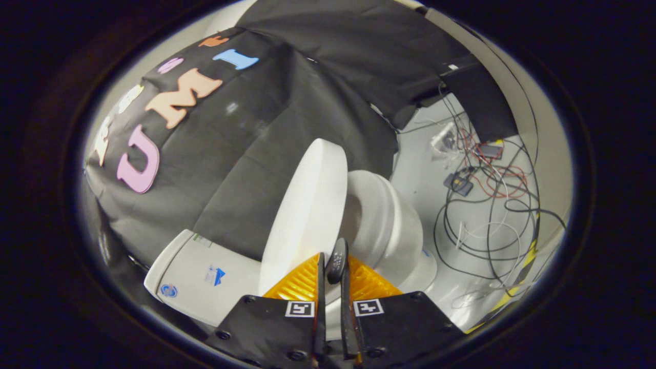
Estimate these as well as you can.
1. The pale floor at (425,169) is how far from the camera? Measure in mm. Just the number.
558
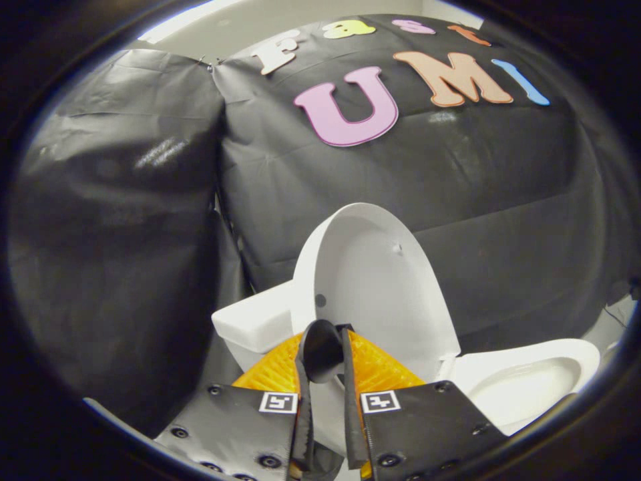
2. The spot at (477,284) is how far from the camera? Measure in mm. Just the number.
475
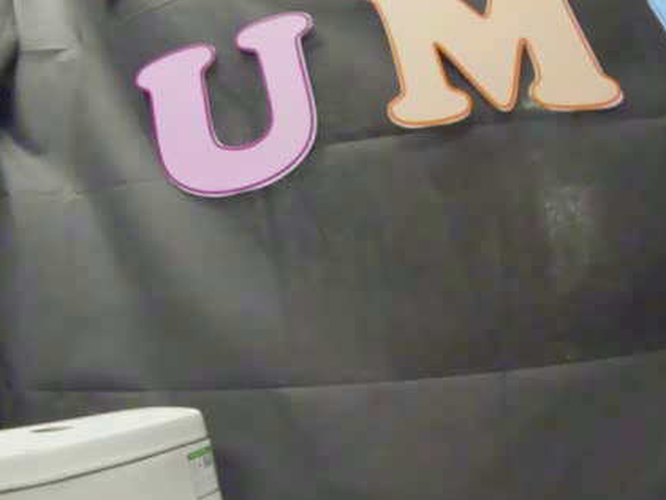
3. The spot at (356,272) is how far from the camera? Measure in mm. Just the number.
664
